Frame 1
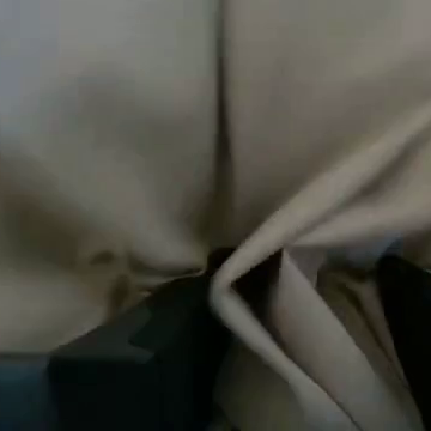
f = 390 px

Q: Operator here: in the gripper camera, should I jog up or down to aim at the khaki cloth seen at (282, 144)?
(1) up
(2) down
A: 1
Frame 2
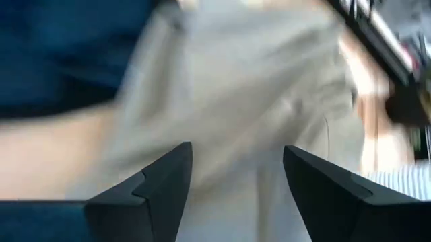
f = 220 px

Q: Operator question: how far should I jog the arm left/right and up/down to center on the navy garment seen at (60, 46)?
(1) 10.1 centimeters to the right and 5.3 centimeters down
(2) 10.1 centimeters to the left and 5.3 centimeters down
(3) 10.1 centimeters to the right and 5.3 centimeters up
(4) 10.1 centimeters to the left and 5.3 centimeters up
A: 4
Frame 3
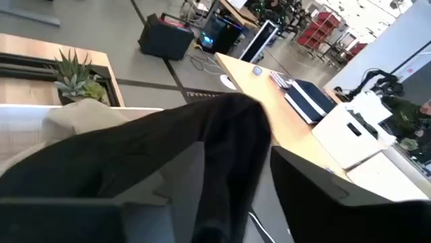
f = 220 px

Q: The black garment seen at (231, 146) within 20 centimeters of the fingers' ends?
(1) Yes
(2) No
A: 1
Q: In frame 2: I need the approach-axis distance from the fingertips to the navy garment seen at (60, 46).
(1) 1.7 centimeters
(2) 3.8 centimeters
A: 2
